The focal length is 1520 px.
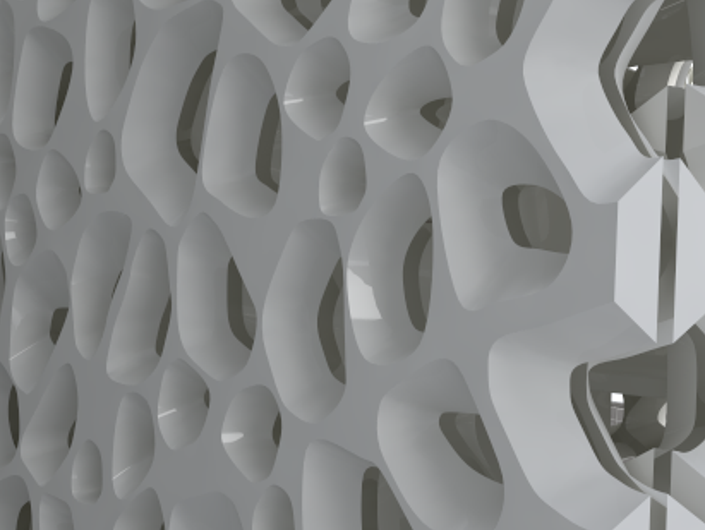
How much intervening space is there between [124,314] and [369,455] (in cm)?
50

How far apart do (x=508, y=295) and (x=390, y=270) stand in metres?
0.21

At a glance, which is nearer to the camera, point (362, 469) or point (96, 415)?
point (362, 469)

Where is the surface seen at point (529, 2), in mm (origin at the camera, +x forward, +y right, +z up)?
(1254, 147, 217)

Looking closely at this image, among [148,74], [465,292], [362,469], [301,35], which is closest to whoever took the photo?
[465,292]

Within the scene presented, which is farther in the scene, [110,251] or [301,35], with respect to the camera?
[110,251]

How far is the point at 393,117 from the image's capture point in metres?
1.44

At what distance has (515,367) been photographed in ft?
4.18

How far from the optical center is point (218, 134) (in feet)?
5.44

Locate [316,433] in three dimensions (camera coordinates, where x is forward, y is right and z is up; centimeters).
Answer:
(147, -3, -16)

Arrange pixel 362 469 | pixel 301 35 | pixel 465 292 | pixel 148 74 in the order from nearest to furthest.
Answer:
pixel 465 292 < pixel 362 469 < pixel 301 35 < pixel 148 74

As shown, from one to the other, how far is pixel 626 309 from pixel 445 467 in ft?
0.93

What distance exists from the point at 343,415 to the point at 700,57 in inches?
18.5

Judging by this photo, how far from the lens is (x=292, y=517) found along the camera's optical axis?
5.15 ft

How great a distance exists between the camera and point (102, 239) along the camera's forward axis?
1.87 m

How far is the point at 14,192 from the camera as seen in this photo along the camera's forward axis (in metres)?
2.04

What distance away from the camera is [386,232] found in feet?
4.72

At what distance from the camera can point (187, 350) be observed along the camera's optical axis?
1.67m

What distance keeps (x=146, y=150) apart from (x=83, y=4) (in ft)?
0.75

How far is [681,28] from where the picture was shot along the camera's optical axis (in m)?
2.16

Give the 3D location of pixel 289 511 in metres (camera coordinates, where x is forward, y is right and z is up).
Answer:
(1.57, -0.06, -0.25)

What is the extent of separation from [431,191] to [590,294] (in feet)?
0.72

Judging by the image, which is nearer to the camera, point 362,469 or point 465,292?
point 465,292
